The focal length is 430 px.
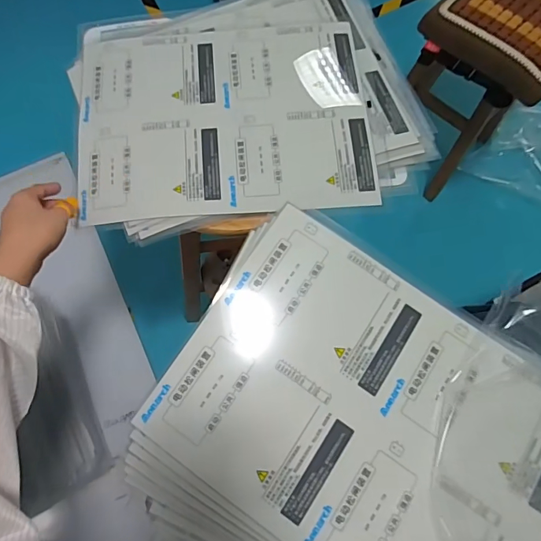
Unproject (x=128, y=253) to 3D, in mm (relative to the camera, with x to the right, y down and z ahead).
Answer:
(-360, -43, 1044)

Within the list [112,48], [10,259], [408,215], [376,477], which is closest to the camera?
[10,259]

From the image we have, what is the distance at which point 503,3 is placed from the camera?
0.788m

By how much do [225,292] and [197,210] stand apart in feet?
0.403

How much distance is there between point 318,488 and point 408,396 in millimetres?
123

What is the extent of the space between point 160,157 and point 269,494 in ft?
1.277

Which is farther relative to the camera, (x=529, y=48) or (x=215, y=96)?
(x=529, y=48)

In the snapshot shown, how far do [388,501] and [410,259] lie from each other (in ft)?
3.358

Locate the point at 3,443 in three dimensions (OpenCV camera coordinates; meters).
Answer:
(-0.217, 0.140, 0.327)

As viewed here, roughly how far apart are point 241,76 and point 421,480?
1.659ft

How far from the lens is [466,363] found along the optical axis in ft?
1.484

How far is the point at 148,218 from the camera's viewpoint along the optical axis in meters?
0.495

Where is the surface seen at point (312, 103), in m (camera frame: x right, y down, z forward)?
(0.052, -0.214, 0.553)

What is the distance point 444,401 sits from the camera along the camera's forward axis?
1.439ft

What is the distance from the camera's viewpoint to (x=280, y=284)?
44.3 cm

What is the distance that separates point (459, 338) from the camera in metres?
0.458

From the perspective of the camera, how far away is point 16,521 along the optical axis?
305 mm

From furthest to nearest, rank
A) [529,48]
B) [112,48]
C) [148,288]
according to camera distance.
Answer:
[148,288], [529,48], [112,48]

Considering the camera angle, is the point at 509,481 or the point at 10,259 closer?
the point at 10,259

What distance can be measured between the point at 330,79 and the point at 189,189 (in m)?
0.238

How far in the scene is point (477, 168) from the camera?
4.137 ft

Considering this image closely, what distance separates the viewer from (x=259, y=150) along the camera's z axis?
1.732 feet

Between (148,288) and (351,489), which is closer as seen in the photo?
(351,489)
